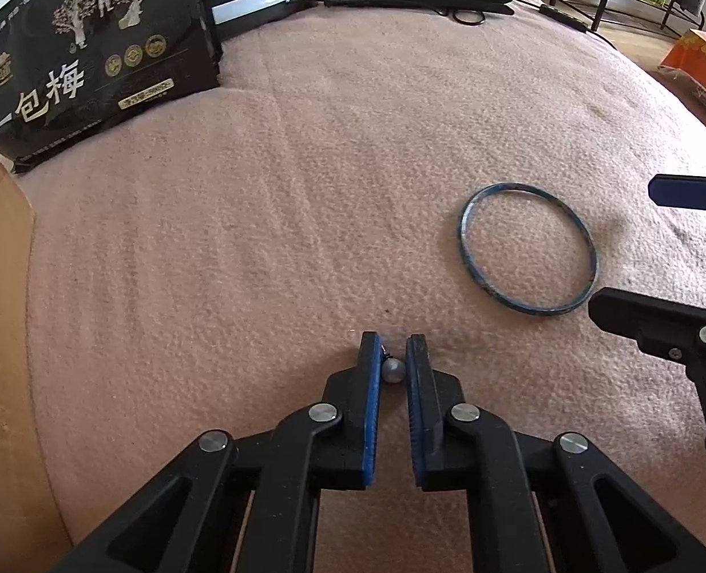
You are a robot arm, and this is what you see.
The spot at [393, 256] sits 144 millimetres from the camera.
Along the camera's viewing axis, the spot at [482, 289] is 135 millimetres out.
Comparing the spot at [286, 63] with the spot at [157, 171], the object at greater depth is the spot at [286, 63].
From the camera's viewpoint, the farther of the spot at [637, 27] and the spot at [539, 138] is the spot at [637, 27].
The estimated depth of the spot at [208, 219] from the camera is 159 millimetres.
